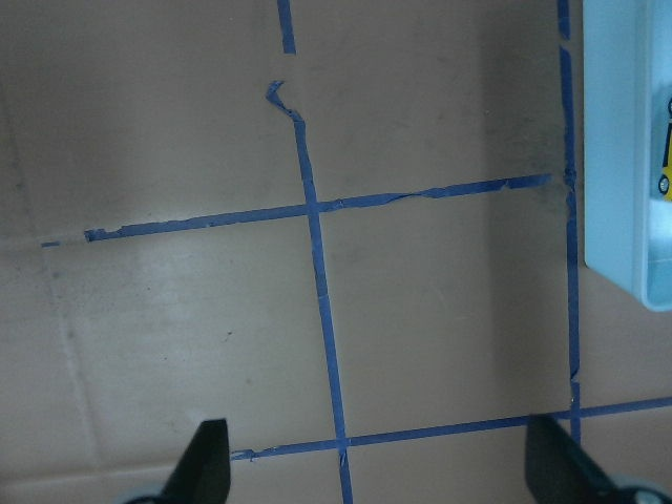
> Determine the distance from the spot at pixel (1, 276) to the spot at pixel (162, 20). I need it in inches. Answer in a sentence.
The distance of the spot at pixel (1, 276) from the spot at pixel (162, 20) is about 11.0 inches.
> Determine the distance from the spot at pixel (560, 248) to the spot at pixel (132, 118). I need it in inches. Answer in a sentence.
The distance of the spot at pixel (560, 248) from the spot at pixel (132, 118) is about 16.1 inches.
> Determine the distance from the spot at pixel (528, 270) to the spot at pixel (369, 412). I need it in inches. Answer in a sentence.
The distance of the spot at pixel (528, 270) from the spot at pixel (369, 412) is about 8.3 inches.
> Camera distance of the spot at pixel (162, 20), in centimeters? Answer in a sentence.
The spot at pixel (162, 20) has a depth from the camera of 41.0 centimeters.
